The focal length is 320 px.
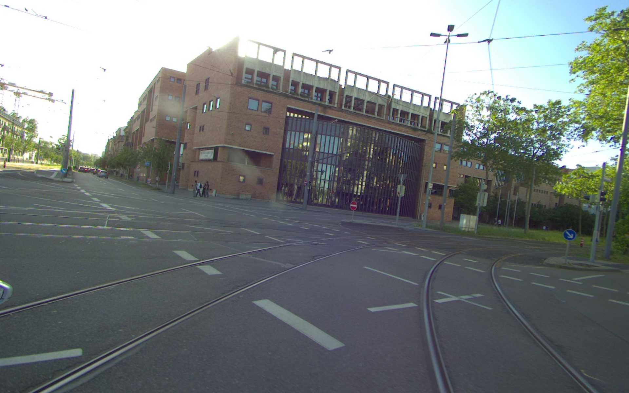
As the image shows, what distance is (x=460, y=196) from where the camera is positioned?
74689 mm

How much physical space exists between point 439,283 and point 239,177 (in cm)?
3807

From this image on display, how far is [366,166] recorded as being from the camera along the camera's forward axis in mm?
46110

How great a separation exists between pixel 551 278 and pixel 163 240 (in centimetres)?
1099

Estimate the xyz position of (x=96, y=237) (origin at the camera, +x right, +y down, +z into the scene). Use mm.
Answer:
(-4764, 680, 7014)

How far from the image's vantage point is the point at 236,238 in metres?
9.66

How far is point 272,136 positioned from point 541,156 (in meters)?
32.0

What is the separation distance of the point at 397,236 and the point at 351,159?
28473 millimetres

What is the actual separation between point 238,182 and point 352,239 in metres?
31.6

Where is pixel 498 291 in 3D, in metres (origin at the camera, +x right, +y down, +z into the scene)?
(4.03, 1.84, 7.14)

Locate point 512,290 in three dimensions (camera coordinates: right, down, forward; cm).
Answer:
(451, 188, 742)

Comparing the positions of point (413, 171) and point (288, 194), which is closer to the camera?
point (288, 194)

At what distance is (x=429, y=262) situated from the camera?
9963 mm

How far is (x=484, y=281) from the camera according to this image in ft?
26.4

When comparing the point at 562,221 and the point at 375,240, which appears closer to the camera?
the point at 375,240

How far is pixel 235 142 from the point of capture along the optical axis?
42.1m

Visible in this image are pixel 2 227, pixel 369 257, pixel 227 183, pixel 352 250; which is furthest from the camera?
pixel 227 183

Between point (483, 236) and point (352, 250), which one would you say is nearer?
point (352, 250)

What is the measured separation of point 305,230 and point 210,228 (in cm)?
476

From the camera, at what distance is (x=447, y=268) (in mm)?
9415

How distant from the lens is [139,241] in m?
7.25

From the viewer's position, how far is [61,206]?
11.4 m

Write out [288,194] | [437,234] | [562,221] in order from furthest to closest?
[562,221] > [288,194] > [437,234]
